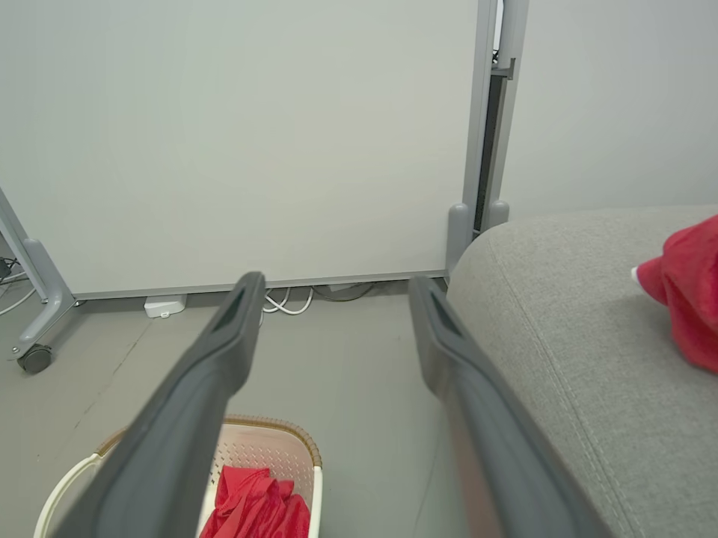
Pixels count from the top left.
Seen from the camera, which is farther off, the surface at (x=208, y=99) or the surface at (x=606, y=266)? Reply in plain English. The surface at (x=208, y=99) is more distant.
What's the depth to the surface at (x=542, y=311)? Reply in plain English. It's about 322 mm away.
What's the camera depth reading for the surface at (x=555, y=369)? Reply in plain English. I'd say 278 mm.
From this vantage point, how far off is the surface at (x=268, y=482)? Reply in plain English. 459 mm or so.
Check whether the distance from the camera to the surface at (x=675, y=350) exceeds 500 mm. True or false? False
what is distance of the surface at (x=224, y=131) to the camera
Reply in plain English. 651 mm from the camera.
